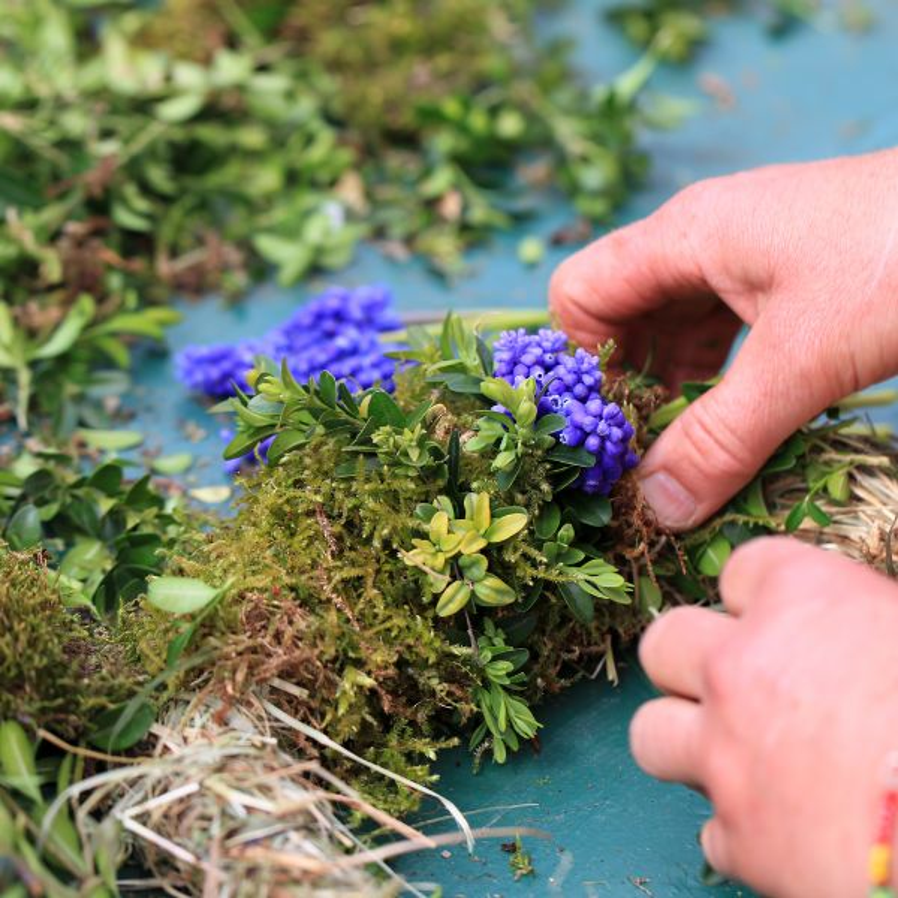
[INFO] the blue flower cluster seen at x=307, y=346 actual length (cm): 7
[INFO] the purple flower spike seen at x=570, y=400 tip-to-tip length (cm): 5
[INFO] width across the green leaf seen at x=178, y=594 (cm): 1
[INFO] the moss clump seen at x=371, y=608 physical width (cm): 12
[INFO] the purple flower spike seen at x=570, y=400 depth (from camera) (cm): 47
